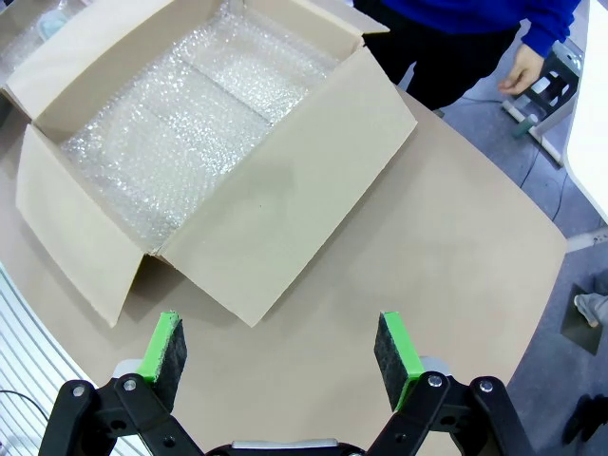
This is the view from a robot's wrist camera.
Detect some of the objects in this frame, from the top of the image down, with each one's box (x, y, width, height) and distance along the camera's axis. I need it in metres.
- open cardboard box: [8, 0, 407, 326], 0.338 m
- clear bubble wrap: [62, 4, 276, 249], 0.417 m
- gray shoe: [574, 294, 25, 34], 1.366 m
- black metal device: [39, 371, 496, 85], 0.083 m

